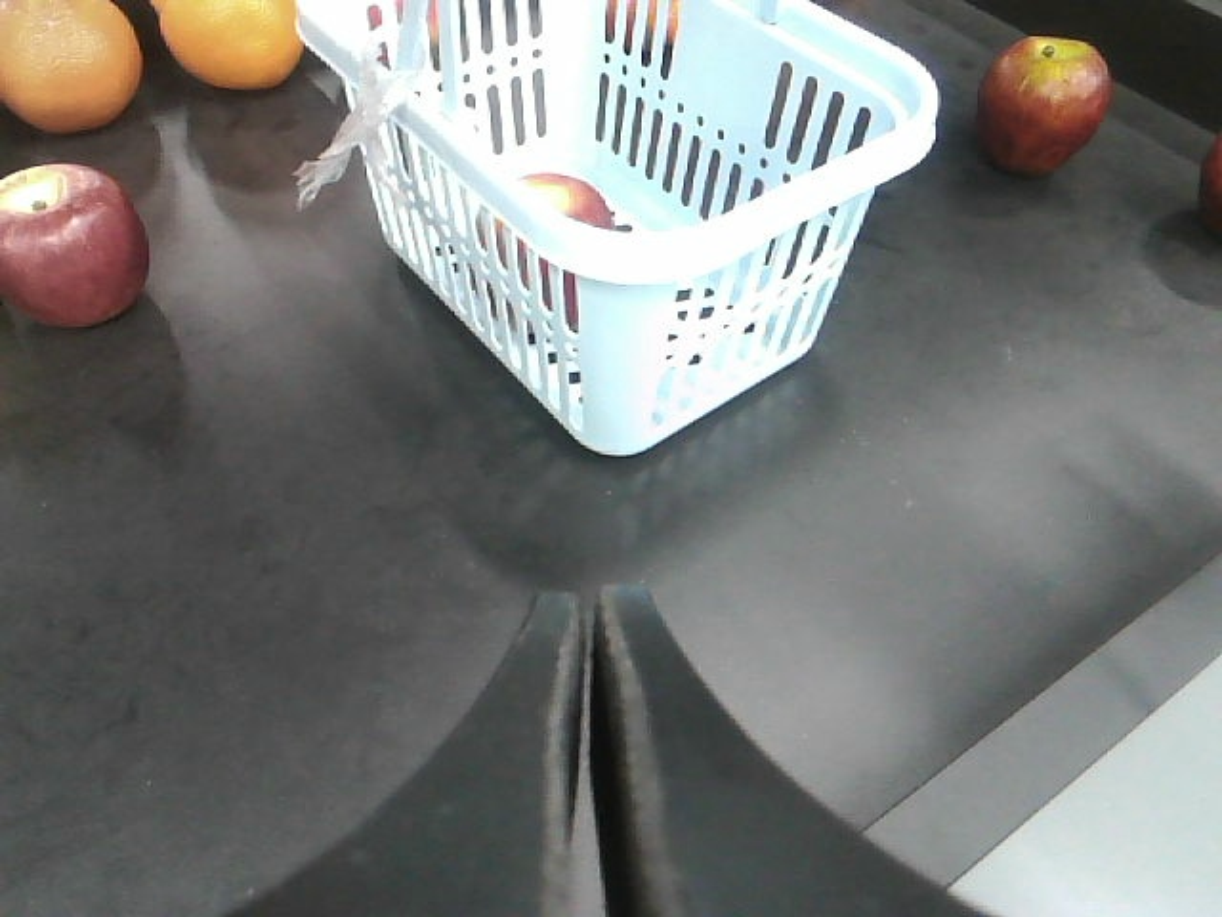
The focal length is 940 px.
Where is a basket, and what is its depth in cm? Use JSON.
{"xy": [736, 128], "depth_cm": 49.0}
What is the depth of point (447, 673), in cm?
37.9
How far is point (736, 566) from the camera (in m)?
0.415
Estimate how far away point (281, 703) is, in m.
0.369
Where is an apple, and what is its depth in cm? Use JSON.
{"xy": [73, 239], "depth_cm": 46.5}
